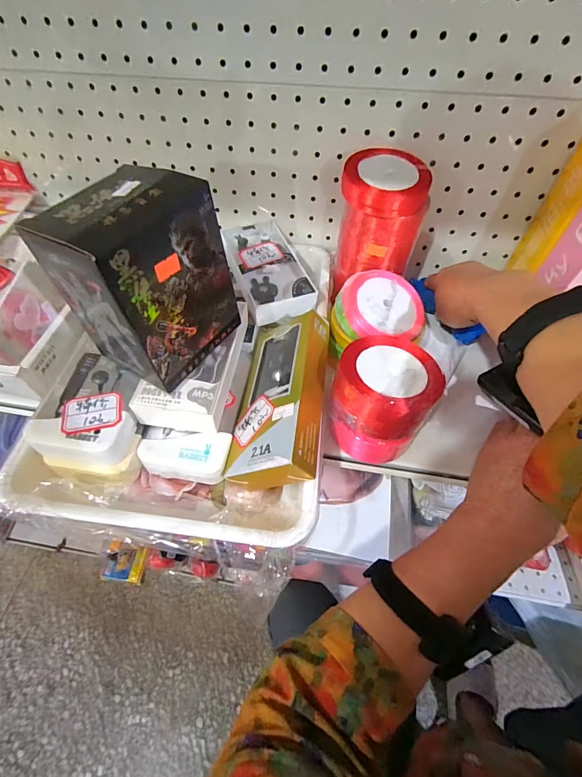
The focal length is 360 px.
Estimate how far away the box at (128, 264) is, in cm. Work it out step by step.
Opposite edges: (72, 194), (194, 371)
True span ≈ 17.3 cm
Span in the image = √((194 − 72)² + (371 − 194)²) = 215 px
Depth = focal length × true span / span in the image = 360 × 17.3 / 215 = 29.0 cm
